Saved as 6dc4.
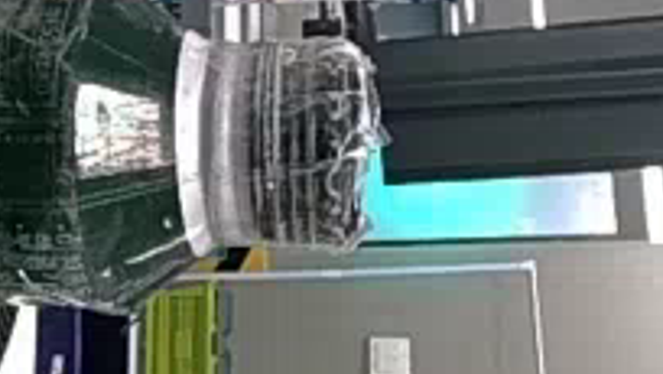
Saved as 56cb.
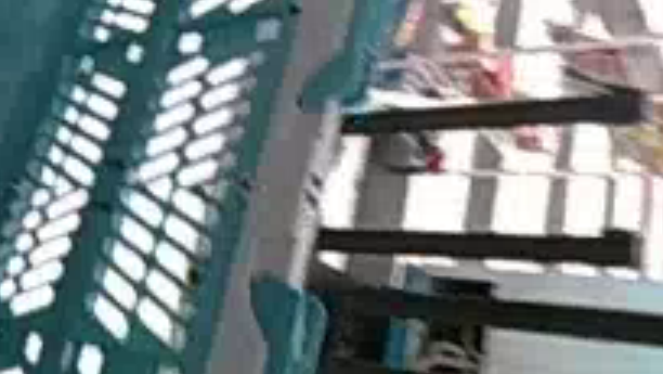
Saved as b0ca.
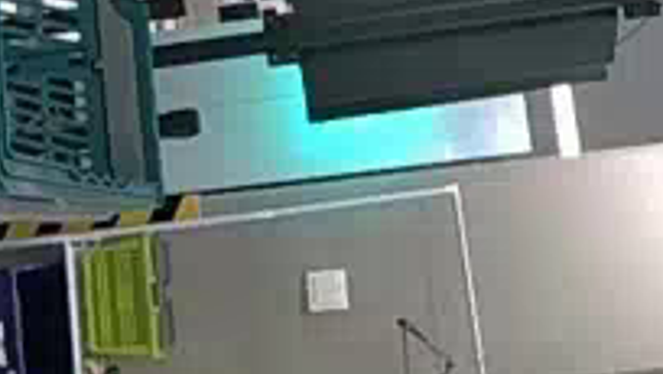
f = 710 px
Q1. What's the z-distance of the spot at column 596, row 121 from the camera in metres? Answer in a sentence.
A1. The camera is 3.74 m from the spot at column 596, row 121.

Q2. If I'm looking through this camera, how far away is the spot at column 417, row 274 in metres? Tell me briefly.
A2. Estimated at 2.25 m.

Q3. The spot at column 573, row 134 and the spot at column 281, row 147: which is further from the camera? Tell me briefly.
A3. Farther: the spot at column 573, row 134

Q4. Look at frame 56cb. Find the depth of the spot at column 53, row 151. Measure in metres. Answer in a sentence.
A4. It's about 0.41 m away.

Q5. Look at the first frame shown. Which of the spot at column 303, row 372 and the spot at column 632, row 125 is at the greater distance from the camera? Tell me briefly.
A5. The spot at column 303, row 372, I'd say.

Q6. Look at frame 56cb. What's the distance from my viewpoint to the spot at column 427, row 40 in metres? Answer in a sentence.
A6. It's 1.91 m away.

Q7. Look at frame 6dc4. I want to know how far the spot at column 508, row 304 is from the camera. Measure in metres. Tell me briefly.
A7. Depth: 2.19 m.

